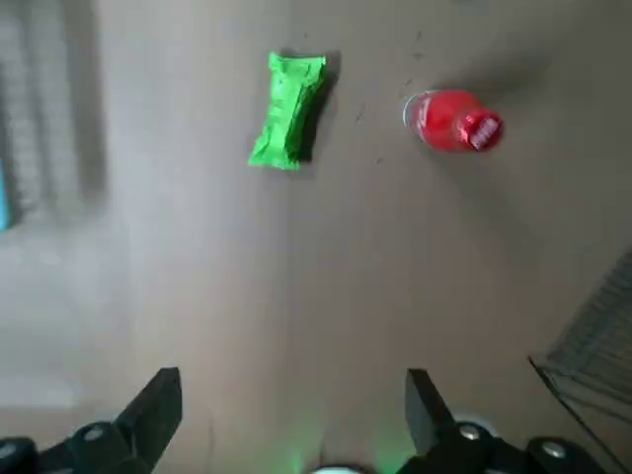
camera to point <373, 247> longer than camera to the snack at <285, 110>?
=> Yes
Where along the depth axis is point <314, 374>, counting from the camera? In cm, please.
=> 56.3
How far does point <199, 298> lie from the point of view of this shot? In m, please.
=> 0.528
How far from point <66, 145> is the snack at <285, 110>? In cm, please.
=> 28.3
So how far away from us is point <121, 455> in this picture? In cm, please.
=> 8.4
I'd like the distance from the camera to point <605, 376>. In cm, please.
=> 53.0
